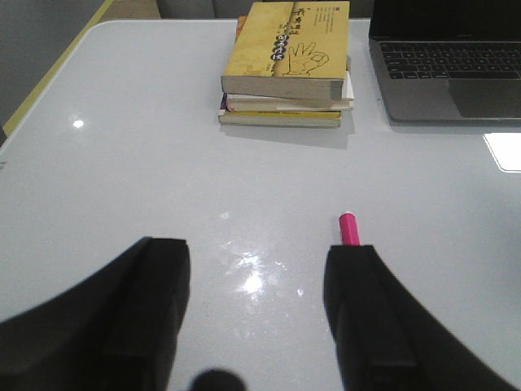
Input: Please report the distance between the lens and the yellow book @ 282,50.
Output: about 20.2 inches
